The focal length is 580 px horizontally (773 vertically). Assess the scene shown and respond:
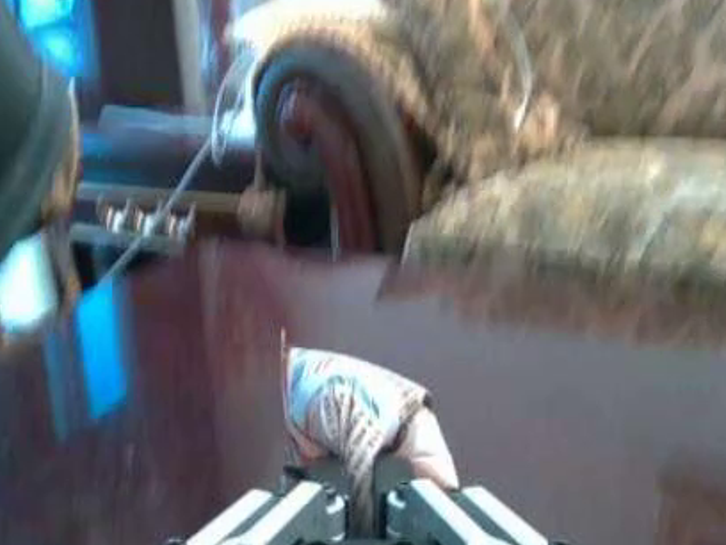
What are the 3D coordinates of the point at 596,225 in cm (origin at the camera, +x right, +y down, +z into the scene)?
(33.2, -5.0, 85.6)

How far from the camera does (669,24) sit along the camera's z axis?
1.258 m

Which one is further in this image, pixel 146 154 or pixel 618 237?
pixel 146 154

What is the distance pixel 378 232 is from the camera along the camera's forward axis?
1.031m

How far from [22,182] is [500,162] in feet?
3.081

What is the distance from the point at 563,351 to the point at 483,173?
0.678 metres

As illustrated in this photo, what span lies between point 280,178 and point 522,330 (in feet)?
2.554

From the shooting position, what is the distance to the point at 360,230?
3.420ft

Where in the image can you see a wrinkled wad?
(353,403)

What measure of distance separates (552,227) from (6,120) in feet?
2.562

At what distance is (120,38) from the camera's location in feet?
6.703

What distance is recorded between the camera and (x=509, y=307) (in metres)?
0.459

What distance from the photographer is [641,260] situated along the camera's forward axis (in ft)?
2.650

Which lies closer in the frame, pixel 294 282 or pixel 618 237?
pixel 294 282

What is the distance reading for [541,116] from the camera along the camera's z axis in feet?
3.848

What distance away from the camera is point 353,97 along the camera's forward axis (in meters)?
1.010

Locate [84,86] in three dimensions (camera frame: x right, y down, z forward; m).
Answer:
(-0.964, -0.483, 1.930)

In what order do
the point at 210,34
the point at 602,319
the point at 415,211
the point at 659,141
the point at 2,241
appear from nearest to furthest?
the point at 2,241, the point at 602,319, the point at 415,211, the point at 659,141, the point at 210,34
